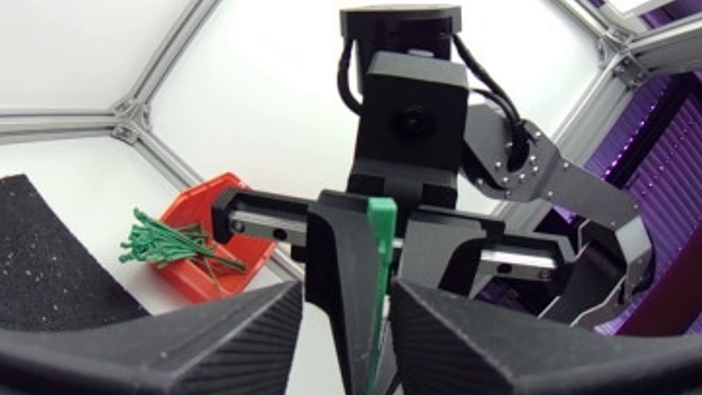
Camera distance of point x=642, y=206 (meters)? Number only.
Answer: 2.325
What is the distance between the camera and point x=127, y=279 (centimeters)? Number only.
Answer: 51.3
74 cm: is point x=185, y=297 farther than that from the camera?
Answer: No
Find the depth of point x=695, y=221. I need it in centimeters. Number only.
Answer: 228.3
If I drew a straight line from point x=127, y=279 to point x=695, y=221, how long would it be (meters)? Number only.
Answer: 3.138
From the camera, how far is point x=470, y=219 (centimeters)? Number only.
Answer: 18.2
